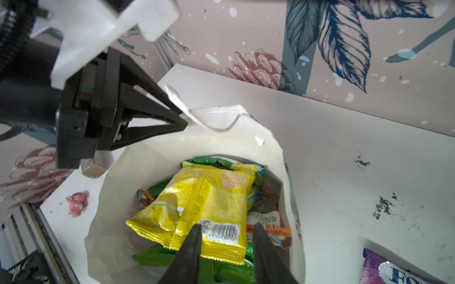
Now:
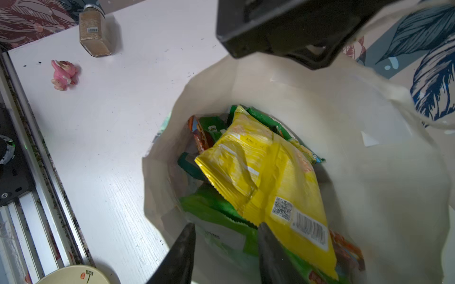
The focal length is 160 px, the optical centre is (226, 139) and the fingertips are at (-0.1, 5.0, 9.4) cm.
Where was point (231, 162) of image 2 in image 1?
[161, 210]
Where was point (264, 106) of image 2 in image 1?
[202, 152]
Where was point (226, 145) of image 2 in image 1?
[158, 199]
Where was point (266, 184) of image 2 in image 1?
[189, 213]
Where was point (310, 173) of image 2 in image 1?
[237, 187]
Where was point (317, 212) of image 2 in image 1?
[235, 216]
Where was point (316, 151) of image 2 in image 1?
[259, 162]
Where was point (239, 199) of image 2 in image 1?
[165, 236]
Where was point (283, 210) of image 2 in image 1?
[201, 228]
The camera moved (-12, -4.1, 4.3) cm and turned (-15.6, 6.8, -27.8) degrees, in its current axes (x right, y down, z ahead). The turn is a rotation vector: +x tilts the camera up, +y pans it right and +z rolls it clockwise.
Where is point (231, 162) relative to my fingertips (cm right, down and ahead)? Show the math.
Match in image 1: (161, 210)
Lens distortion: small
With the camera's turn undone = (161, 210) rotated by (15.6, -6.8, 27.8) degrees = (126, 125)
Parallax in x = 126 - 231 = -105 px
Pixels from centre = 126 - 226 = -100 px
Depth = (focal length * move right - pixels from centre * move ahead) / parallax = (160 * (-12) - (-100) * 4.3) / (-105) = (-1920 - (-430)) / (-105) = -1490 / (-105) = 14.2 cm
Right of the camera ~ 0.5 cm
Down from the camera ~ 1.9 cm
From the fingertips = (right, down, depth) - fingertips = (0.5, 1.9, 14.2) - (-0.1, 5.0, 9.4) = (0.6, -3.1, 4.8) cm
Between the fingers? no
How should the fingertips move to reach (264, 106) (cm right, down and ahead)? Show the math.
Match in image 1: (202, 152)
Lens distortion: small
With the camera's turn undone = (202, 152) rotated by (15.6, -6.8, 27.8) degrees = (189, 91)
Parallax in x = 189 - 264 = -75 px
Pixels from centre = 189 - 226 = -37 px
Depth = (focal length * move right - pixels from centre * move ahead) / parallax = (160 * (-12) - (-37) * 4.3) / (-75) = (-1920 - (-159.1)) / (-75) = -1760.9 / (-75) = 23.5 cm
Right of the camera ~ 5.5 cm
Down from the camera ~ -4.6 cm
From the fingertips = (right, down, depth) - fingertips = (5.5, -4.6, 23.5) - (-0.1, 5.0, 9.4) = (5.6, -9.6, 14.1) cm
Between the fingers? no
